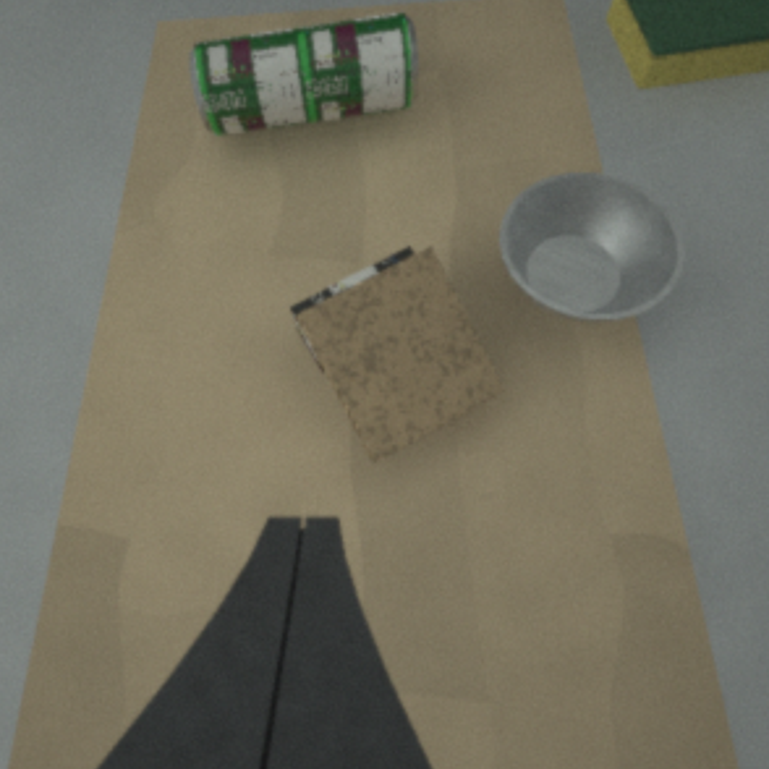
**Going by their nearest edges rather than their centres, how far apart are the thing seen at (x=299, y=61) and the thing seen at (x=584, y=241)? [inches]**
4

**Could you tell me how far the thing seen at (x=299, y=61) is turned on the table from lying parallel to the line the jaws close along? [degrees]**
6

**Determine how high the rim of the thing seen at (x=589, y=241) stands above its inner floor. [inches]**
1

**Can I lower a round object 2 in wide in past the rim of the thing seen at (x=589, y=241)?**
yes

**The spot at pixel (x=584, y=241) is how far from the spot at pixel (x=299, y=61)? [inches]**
8

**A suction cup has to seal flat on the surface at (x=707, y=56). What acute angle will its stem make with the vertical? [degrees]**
88

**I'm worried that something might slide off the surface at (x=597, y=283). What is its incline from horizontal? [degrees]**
0

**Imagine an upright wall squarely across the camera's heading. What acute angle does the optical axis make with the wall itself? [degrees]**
21

